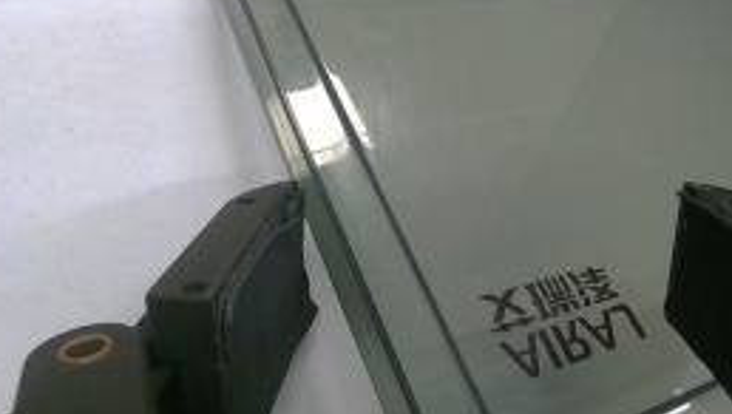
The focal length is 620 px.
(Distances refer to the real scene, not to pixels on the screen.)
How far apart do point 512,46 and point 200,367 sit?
4.44 inches

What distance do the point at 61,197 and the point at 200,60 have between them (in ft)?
0.123

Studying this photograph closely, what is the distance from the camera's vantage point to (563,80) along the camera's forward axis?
144 mm

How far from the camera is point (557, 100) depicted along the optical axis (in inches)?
5.49

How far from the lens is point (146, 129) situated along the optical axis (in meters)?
0.117

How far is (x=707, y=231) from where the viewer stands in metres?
0.081

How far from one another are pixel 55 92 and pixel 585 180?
104 mm

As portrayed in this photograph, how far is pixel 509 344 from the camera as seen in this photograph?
0.101 meters

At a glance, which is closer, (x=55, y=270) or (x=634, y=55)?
(x=55, y=270)

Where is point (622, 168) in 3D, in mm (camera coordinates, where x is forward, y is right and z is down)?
(133, 58, -9)

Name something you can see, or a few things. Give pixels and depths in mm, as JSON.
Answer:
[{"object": "lid", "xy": [563, 117], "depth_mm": 137}]

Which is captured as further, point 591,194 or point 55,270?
point 591,194

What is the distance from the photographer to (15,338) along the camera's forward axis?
0.097m

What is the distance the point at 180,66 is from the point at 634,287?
98 millimetres

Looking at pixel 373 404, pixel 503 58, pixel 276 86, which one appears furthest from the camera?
pixel 503 58

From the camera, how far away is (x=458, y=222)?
111 mm

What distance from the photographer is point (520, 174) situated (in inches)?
4.84

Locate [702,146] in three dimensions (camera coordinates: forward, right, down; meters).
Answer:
(0.146, 0.084, -0.015)
